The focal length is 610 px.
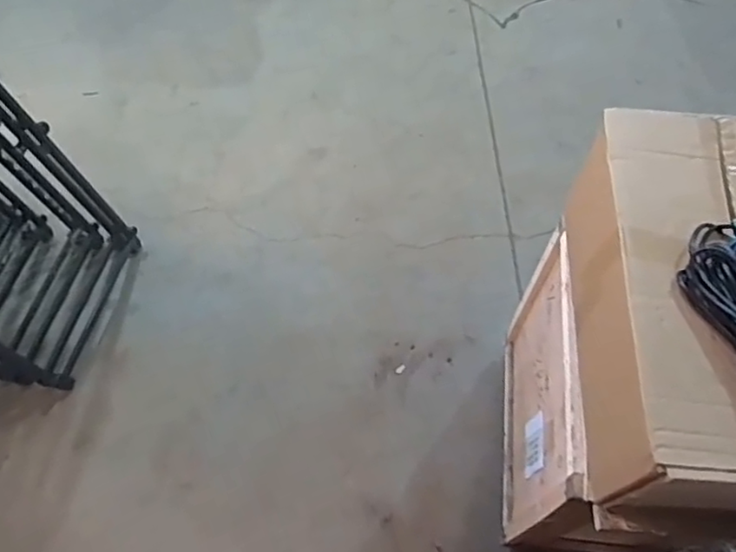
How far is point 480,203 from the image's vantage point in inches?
76.61

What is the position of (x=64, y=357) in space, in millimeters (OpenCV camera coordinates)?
(-835, 221, 1700)

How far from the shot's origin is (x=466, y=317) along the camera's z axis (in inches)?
69.02

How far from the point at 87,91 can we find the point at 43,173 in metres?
0.704

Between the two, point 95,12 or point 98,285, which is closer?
point 98,285

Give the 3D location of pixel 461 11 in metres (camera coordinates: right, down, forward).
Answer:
(0.375, -1.063, 2.399)

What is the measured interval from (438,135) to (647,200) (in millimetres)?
1322

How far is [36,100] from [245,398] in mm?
1346

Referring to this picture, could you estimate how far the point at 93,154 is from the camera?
6.704 ft

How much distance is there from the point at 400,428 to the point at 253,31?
1.740 meters

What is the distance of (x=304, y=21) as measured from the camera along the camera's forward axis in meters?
2.485

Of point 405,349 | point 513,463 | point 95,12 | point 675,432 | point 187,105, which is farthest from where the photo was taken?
point 95,12

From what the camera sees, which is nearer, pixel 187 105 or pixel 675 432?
pixel 675 432

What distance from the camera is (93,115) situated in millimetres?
2154

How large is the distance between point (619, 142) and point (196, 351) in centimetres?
128.4

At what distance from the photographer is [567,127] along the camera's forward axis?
2.185 m

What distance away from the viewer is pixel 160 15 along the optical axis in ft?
8.150

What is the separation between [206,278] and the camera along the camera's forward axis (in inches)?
73.35

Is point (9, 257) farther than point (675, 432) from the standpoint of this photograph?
Yes

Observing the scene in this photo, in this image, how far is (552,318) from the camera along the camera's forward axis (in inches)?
47.36

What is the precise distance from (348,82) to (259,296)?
948 mm

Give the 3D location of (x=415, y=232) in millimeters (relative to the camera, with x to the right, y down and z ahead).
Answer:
(150, -141, 1927)

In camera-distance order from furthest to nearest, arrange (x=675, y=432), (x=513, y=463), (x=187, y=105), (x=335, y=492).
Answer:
(x=187, y=105) > (x=335, y=492) > (x=513, y=463) > (x=675, y=432)
